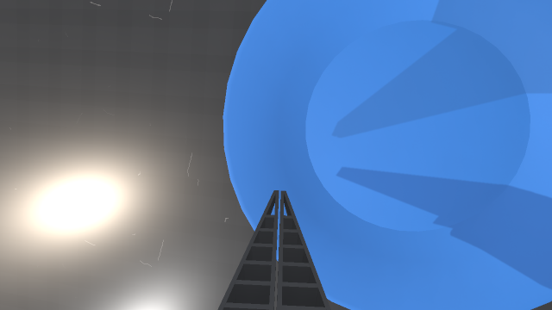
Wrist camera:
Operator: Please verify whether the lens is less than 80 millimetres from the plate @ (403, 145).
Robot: nope
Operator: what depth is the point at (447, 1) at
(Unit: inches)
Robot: around 6.4 inches
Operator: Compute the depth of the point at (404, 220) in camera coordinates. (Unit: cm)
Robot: around 18.0 centimetres
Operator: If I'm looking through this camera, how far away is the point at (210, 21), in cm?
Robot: around 19.6 centimetres
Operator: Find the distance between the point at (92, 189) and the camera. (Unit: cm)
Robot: around 22.3 centimetres
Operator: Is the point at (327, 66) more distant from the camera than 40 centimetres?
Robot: nope
